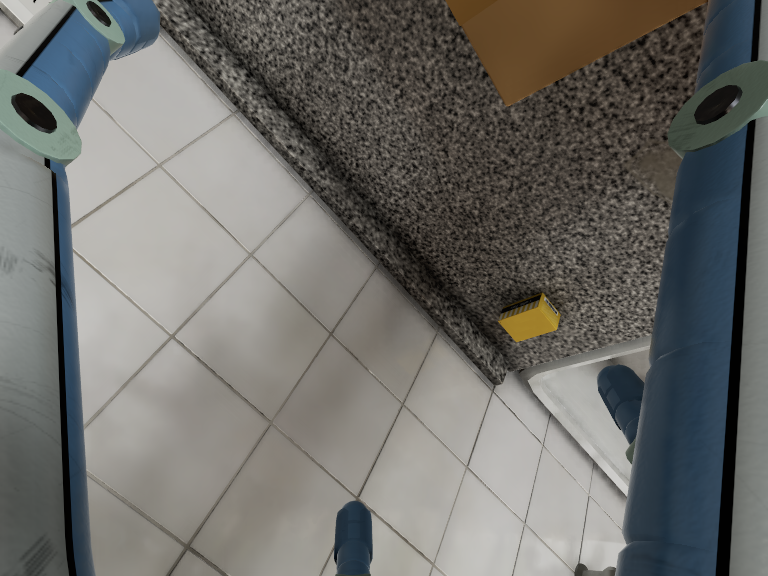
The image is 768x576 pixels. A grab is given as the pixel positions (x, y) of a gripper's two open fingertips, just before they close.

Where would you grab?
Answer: [[499, 311], [546, 293]]

